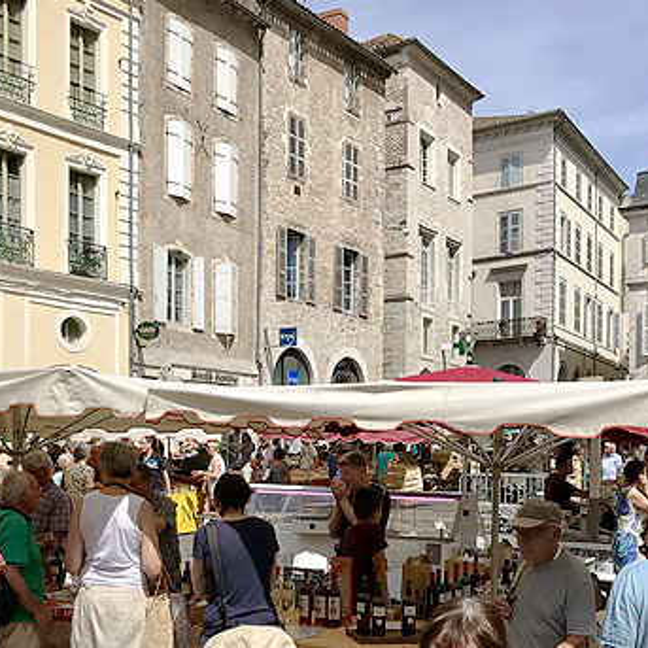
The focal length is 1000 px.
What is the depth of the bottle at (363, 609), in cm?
593.8
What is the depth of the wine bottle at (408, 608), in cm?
598.0
